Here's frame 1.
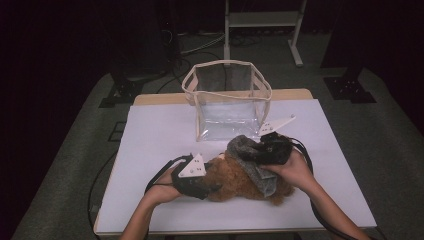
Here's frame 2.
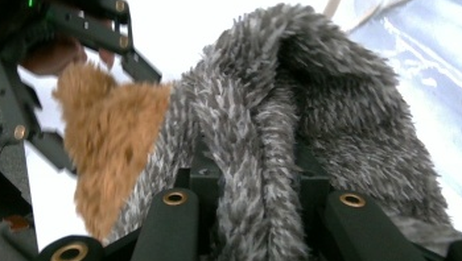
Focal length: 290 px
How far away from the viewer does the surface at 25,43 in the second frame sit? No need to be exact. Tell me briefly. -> Roughly 0.17 m.
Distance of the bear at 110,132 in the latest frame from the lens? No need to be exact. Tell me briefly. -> I'd say 0.15 m.
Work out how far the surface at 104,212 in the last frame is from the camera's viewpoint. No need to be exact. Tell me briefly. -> 0.14 m, roughly.
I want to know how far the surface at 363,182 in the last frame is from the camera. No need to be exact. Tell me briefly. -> Maybe 0.10 m.
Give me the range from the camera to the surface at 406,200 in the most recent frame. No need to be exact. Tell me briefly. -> 0.09 m.
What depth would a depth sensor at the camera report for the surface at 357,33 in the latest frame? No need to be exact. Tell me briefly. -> Around 0.32 m.
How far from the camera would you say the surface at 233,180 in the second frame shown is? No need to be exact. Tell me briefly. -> Somewhere near 0.08 m.
